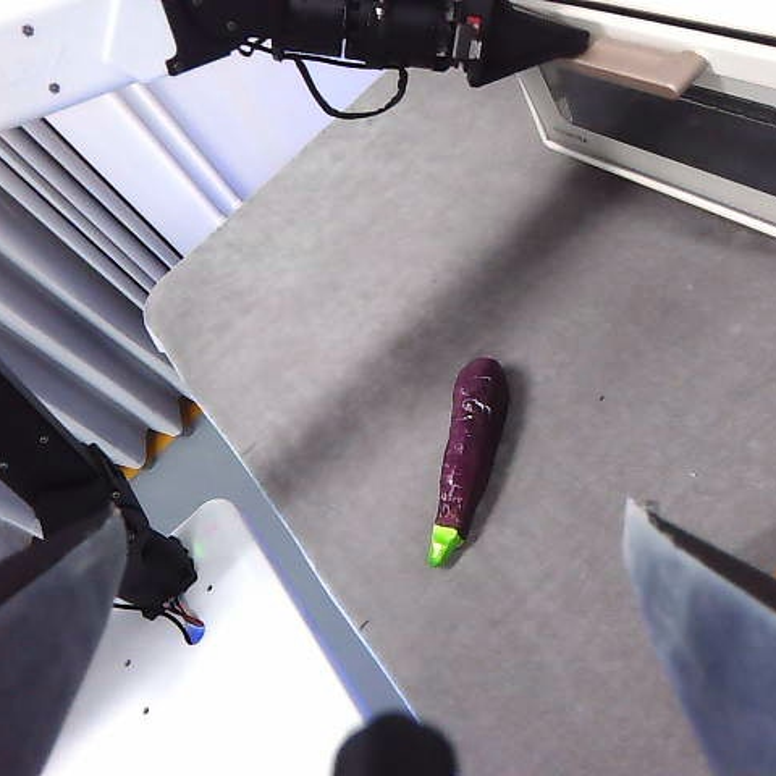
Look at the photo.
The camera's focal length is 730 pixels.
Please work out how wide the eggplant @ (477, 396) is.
1.5 inches

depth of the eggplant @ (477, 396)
22.0 inches

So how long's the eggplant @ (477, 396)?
5.9 inches

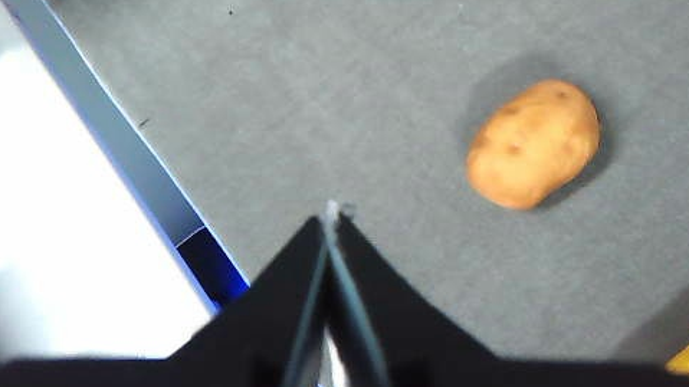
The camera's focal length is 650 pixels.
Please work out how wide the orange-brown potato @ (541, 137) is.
2.4 inches

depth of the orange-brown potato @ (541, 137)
15.4 inches

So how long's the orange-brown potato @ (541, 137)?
3.5 inches

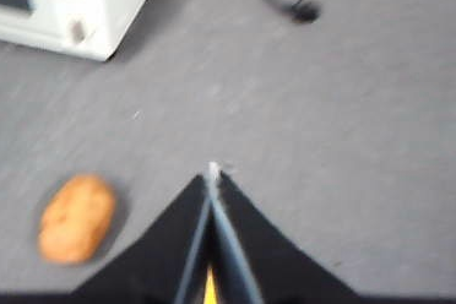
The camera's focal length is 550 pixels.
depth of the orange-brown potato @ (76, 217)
20.5 inches

